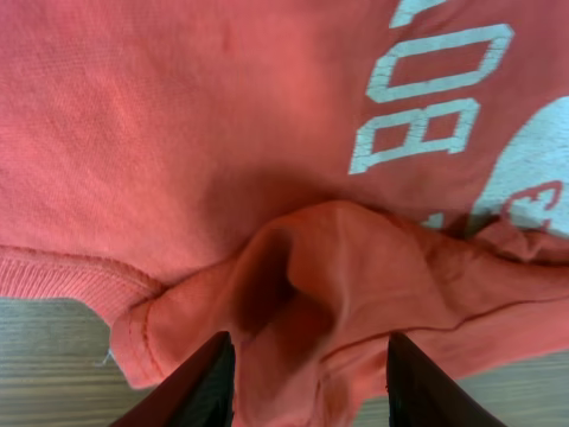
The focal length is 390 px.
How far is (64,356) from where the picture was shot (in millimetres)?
161

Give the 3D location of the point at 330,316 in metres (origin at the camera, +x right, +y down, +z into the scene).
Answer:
(0.014, 0.032, 0.119)

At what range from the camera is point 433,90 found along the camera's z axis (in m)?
0.113

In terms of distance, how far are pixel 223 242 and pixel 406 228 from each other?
6.6 cm

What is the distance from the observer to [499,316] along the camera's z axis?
16.6 centimetres

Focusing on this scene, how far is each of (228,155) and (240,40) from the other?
31mm

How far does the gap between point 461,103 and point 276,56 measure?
6.1cm

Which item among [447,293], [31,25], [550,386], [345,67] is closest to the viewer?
[31,25]

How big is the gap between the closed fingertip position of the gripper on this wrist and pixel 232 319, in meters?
0.031

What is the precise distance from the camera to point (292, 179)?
0.123m

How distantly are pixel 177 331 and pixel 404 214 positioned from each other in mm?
89

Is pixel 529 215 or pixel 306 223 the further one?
pixel 529 215

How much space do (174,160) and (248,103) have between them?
0.025 meters

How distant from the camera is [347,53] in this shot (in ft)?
0.336

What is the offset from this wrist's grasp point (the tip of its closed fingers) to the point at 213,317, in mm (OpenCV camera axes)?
(-27, -2, 24)

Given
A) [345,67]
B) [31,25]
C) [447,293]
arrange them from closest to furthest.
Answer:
[31,25], [345,67], [447,293]

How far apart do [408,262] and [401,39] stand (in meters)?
0.073

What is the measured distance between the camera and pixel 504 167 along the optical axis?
0.136 m

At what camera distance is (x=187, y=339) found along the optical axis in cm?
12.1

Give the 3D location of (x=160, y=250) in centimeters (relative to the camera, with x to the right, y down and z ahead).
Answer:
(-3.7, 1.1, 11.9)

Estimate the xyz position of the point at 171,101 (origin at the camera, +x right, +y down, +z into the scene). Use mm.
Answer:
(-28, -28, 97)

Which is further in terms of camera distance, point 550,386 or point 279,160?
point 550,386

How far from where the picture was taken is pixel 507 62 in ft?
0.363

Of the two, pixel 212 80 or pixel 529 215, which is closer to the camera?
pixel 212 80

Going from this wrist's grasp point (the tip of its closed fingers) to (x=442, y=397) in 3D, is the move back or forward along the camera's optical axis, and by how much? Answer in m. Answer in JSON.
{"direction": "back", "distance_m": 0.034}

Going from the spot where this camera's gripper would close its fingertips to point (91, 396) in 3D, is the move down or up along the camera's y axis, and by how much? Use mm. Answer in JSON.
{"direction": "down", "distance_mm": 50}

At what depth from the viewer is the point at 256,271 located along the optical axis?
0.381ft
